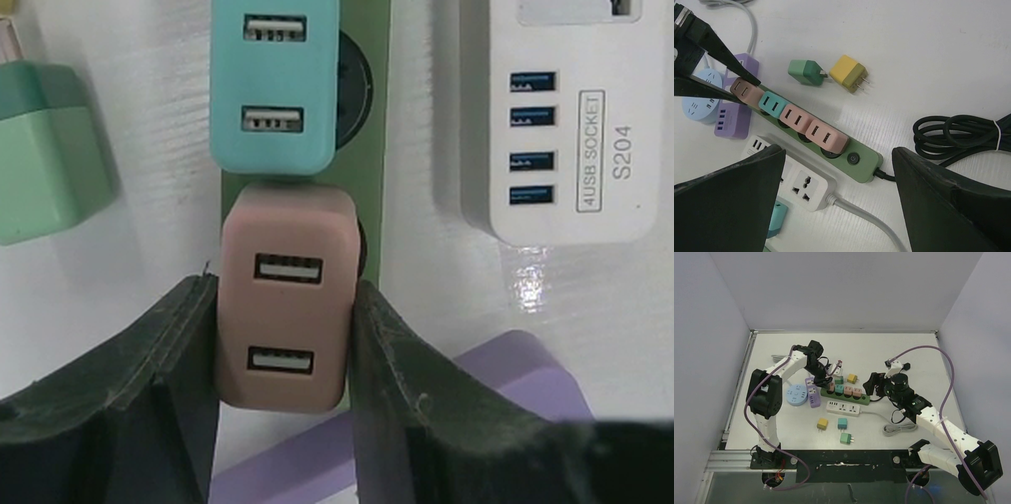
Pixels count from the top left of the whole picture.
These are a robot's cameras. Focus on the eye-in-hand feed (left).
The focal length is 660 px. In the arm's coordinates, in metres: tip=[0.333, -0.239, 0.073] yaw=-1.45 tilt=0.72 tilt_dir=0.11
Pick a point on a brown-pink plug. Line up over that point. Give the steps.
Brown-pink plug: at (287, 302)
Spot straight below the gripper: (283, 286)
Offset right in the image: about 0.002 m
Offset up in the image: about 0.005 m, ignoring height (the point only appears below the landing spot because of the viewpoint)
Image right, in the arm's axes = (cos(yaw), sin(yaw)) = (cos(-1.45), sin(-1.45)) = (0.121, -0.993)
Image up, in the arm's axes = (-sin(yaw), cos(yaw)) = (0.993, 0.121)
Move = offset right * image right + offset up * image up = 0.002 * (0.121, -0.993) + 0.005 * (0.993, 0.121) = (0.005, -0.001) m
Goal = tip + move = (0.333, -0.239) + (0.005, -0.001) = (0.338, -0.240) m
Distance to move = sqrt(0.005^2 + (-0.001)^2) = 0.005 m
Lined up to begin with (within 0.02 m)? 0.005 < 0.02, so yes
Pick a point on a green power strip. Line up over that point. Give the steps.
Green power strip: at (366, 168)
Spot straight below the gripper: (283, 286)
Offset right in the image: about 0.021 m
Offset up in the image: about 0.024 m
Image right, in the arm's axes = (cos(yaw), sin(yaw)) = (cos(-1.45), sin(-1.45)) = (0.121, -0.993)
Image up, in the arm's axes = (-sin(yaw), cos(yaw)) = (0.993, 0.121)
Move = offset right * image right + offset up * image up = 0.021 * (0.121, -0.993) + 0.024 * (0.993, 0.121) = (0.026, -0.018) m
Goal = tip + move = (0.333, -0.239) + (0.026, -0.018) = (0.359, -0.257) m
Distance to move = sqrt(0.026^2 + (-0.018)^2) = 0.032 m
Lined up to begin with (within 0.02 m)? 0.032 >= 0.02, so no
